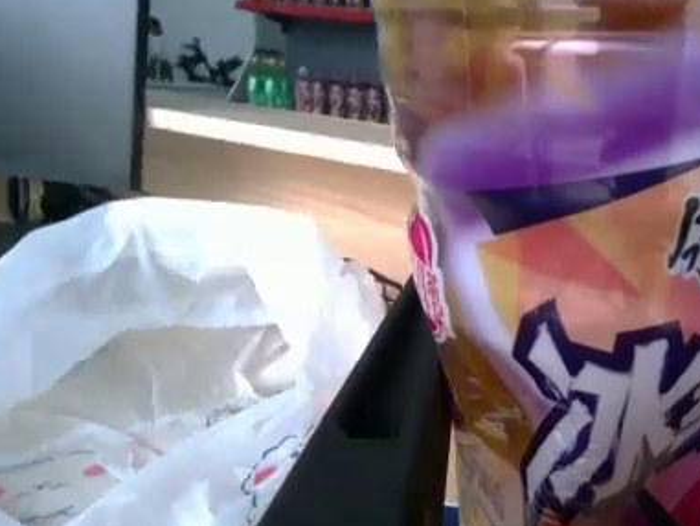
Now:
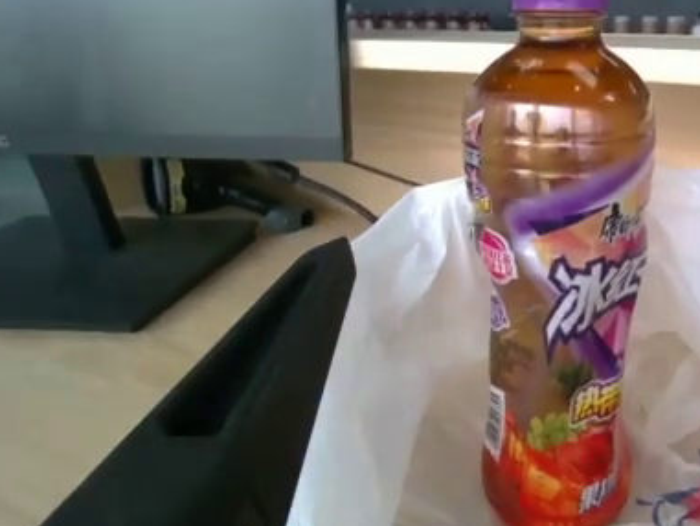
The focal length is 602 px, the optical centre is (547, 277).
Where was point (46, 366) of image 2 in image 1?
out of view
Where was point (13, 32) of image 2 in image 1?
out of view
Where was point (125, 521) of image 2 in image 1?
on the gripper
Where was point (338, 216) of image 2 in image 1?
hidden
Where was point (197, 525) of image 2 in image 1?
on the gripper
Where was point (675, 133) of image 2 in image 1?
[398, 198]
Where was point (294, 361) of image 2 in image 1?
on the gripper
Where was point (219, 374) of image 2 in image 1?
on the gripper
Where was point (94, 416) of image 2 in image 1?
out of view
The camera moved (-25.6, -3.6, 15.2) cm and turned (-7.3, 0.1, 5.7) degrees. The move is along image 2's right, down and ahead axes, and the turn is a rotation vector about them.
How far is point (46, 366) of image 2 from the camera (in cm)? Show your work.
Same point in image 1: out of view, so can't triangulate
Estimated depth ≈ 36.7 cm
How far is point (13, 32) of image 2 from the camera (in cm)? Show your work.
Same point in image 1: out of view, so can't triangulate
Estimated depth ≈ 40.4 cm
